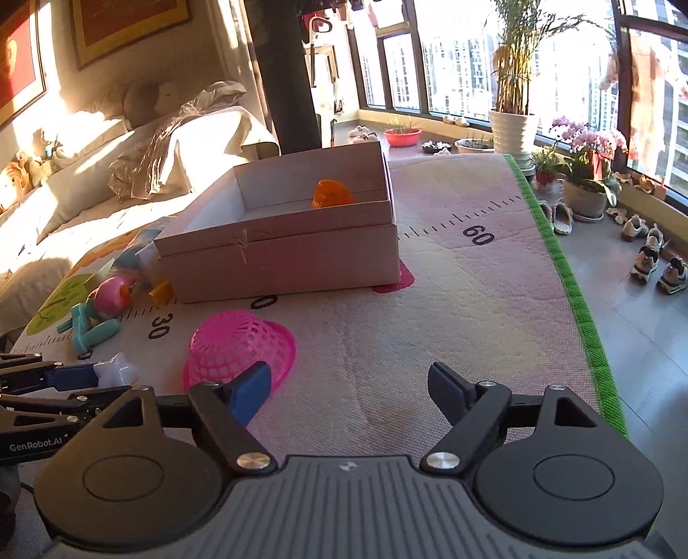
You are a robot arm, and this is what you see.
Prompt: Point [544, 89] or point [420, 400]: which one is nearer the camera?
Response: Point [420, 400] is nearer the lens.

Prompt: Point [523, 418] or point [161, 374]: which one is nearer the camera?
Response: Point [523, 418] is nearer the lens.

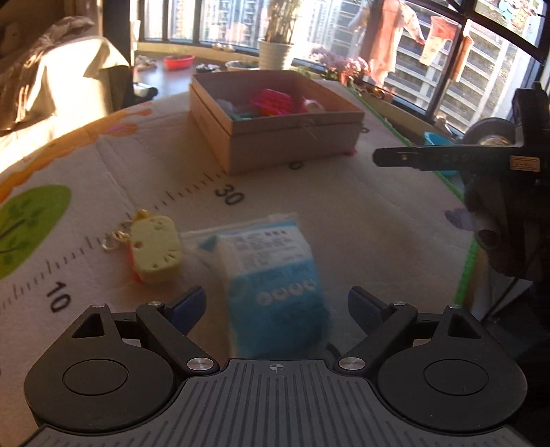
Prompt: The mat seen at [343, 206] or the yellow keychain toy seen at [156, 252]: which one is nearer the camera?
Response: The yellow keychain toy is nearer the lens.

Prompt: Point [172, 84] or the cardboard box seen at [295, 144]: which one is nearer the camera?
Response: The cardboard box seen at [295, 144] is nearer the lens.

